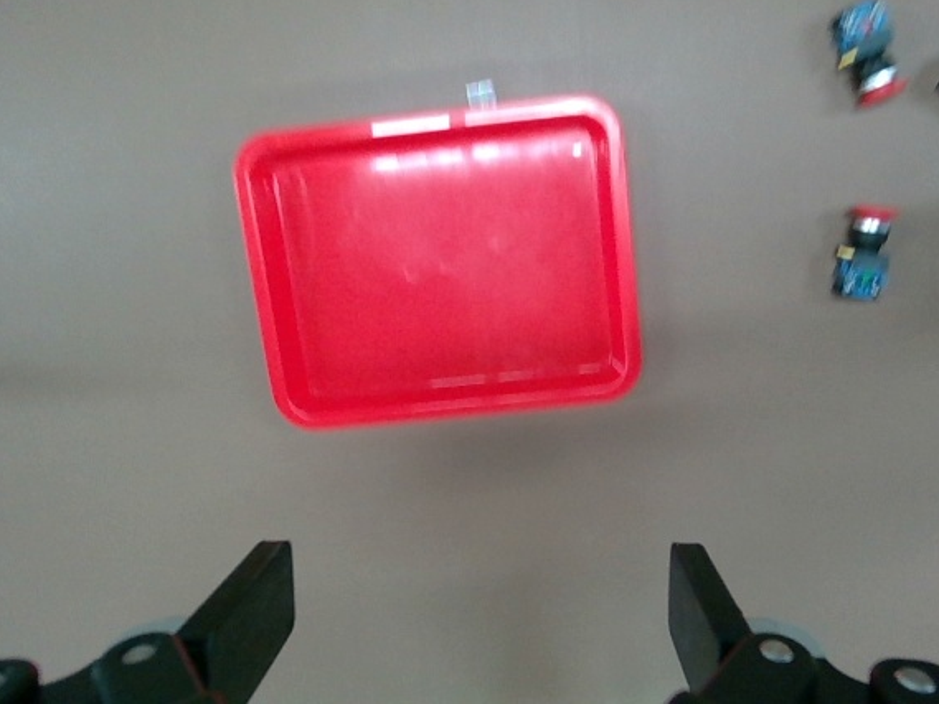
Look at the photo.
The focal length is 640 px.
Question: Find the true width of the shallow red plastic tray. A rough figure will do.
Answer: 13 in

